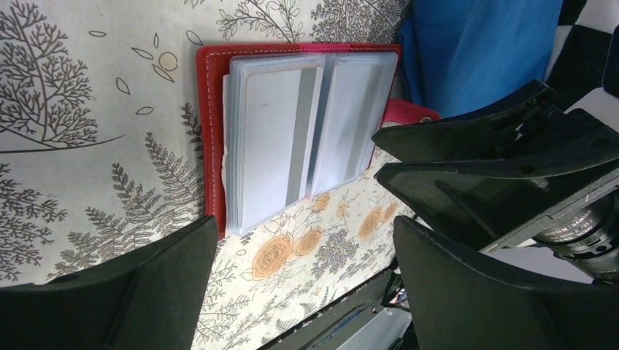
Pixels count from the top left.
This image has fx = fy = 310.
Q1. Order point (73, 275) and point (116, 61) by distance to the camera: which is closest?
(A) point (116, 61) (B) point (73, 275)
A1. B

Q2. checking depth order, point (46, 107) or point (139, 180) nearer the camera?
(A) point (46, 107) (B) point (139, 180)
A2. A

Q3. What is the distance between the camera and point (29, 205)?
(A) 4.3 in (B) 2.1 in
A3. A

Q4. Which is more close to camera, point (90, 275) or point (151, 87)?
(A) point (151, 87) (B) point (90, 275)
A4. B

Q5. Q: distance between point (139, 180) and point (46, 107)?
(A) 1.7 in (B) 3.1 in (C) 0.9 in
A5. A

